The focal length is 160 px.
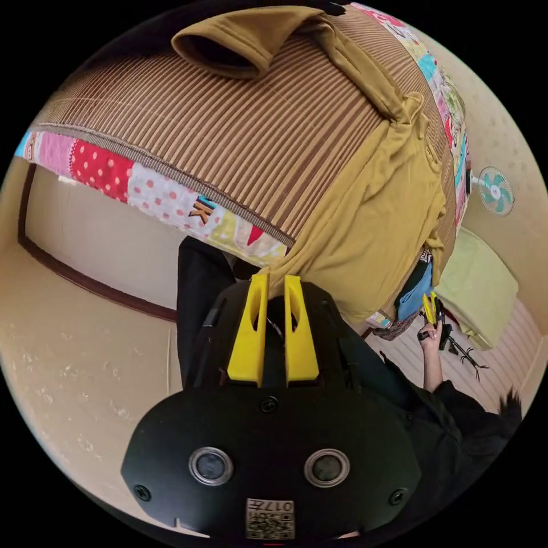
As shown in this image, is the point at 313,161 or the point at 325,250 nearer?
the point at 313,161

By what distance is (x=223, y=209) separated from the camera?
0.762 ft

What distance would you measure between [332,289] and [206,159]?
42.0cm

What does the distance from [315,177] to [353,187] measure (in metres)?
0.081

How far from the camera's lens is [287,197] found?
0.250 m

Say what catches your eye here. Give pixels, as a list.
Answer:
- bed (142, 188)
- striped brown mat (228, 131)
- yellow shirt (371, 228)

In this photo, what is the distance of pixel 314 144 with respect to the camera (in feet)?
0.695

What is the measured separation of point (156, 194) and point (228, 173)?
0.124 metres

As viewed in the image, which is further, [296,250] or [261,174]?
[296,250]

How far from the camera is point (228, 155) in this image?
18.7 centimetres

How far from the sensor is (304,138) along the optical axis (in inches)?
7.97

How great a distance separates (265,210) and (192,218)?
0.126m

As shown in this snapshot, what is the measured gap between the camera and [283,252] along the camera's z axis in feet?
1.038

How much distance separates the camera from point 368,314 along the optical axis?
59.3 cm

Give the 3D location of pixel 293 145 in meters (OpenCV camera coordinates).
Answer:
(0.026, -0.218, 0.205)

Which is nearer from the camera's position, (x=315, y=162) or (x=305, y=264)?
(x=315, y=162)

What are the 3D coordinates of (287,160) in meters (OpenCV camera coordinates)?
(0.017, -0.193, 0.217)

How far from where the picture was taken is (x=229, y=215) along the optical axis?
0.241m
